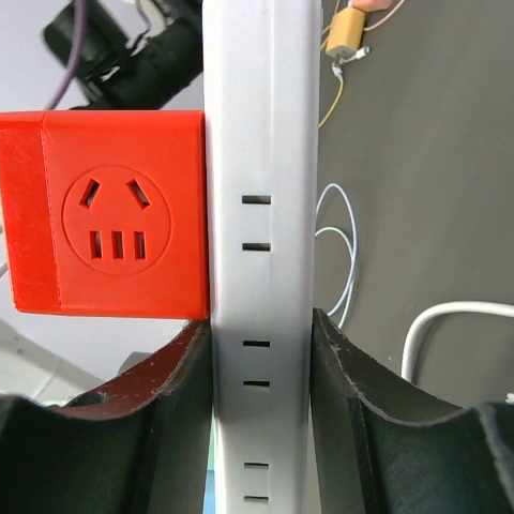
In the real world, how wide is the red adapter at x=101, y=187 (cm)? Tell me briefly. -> The real width of the red adapter at x=101, y=187 is roughly 6 centimeters.
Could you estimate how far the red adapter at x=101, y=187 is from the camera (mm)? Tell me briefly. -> The camera is separated from the red adapter at x=101, y=187 by 118 millimeters.
